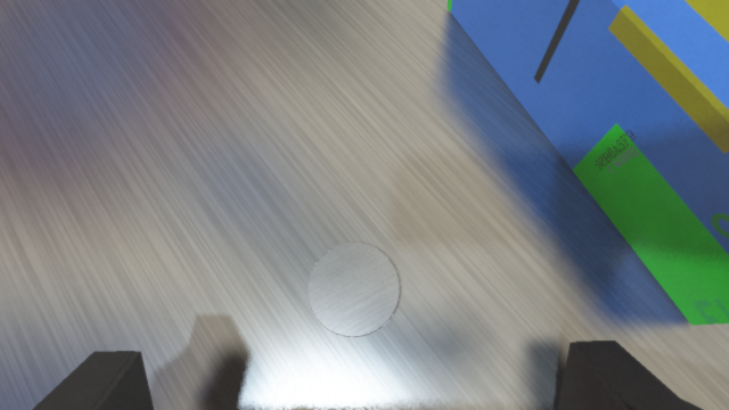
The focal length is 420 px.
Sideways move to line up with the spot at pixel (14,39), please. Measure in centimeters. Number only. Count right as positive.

-12.6

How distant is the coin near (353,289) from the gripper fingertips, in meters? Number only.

0.027

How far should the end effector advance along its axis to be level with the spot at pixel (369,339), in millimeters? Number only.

19

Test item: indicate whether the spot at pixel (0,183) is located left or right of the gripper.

left

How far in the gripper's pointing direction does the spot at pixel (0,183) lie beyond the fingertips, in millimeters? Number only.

62

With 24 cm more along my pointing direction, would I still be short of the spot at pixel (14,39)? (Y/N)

N

